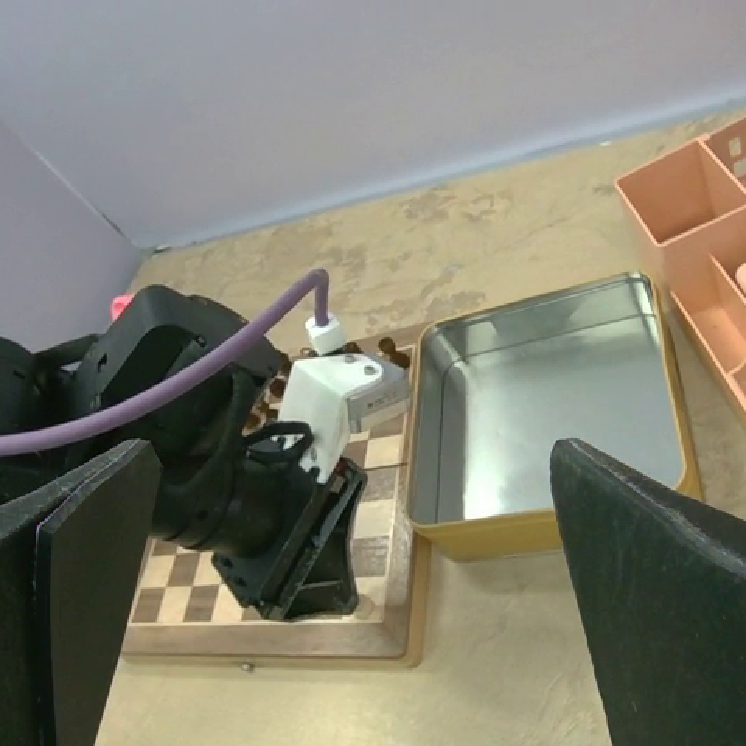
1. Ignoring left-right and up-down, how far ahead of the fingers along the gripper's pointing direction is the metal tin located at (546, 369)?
Around 10.3 inches forward.
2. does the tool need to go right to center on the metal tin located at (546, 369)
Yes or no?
Yes.
